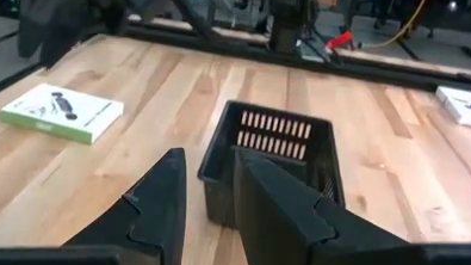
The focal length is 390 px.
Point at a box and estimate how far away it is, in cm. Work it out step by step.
Pixel: (54, 110)
Edge pixels: (14, 101), (110, 124)
Apparent size = sqrt((110 - 14)**2 + (124 - 101)**2) = 99 px
Actual size ~ 12.0 cm
Depth = focal length * actual size / apparent size = 390 * 12.0 / 99 = 47.3 cm
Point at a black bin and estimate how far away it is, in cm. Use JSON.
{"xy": [290, 136], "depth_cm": 42.1}
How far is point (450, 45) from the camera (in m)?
3.938
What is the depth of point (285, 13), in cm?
68.4
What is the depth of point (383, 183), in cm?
41.2
